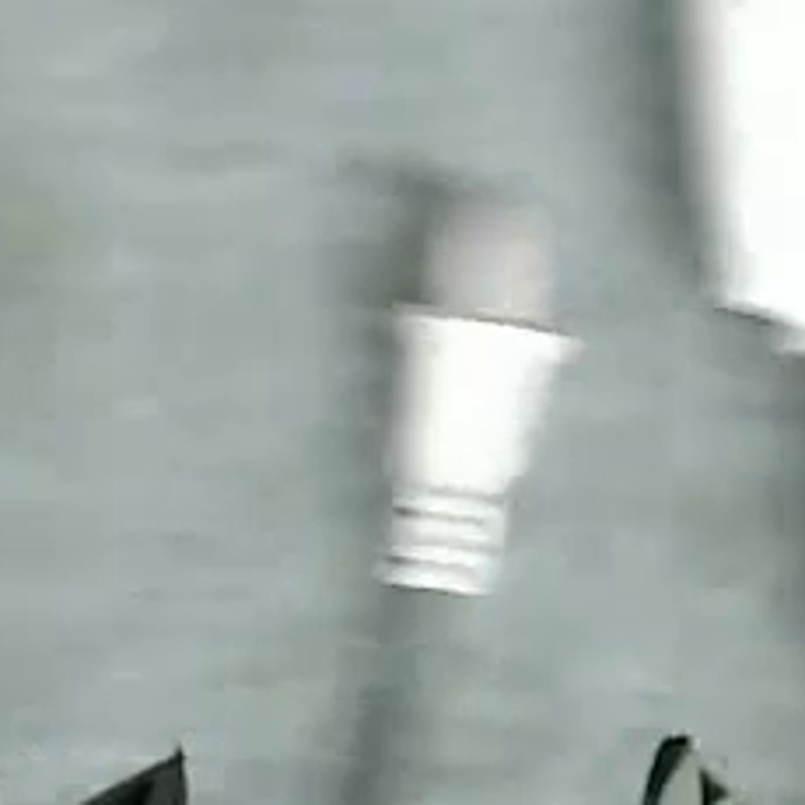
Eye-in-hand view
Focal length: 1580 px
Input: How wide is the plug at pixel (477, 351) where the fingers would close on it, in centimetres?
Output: 2.0
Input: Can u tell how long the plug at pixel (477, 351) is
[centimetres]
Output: 5.5
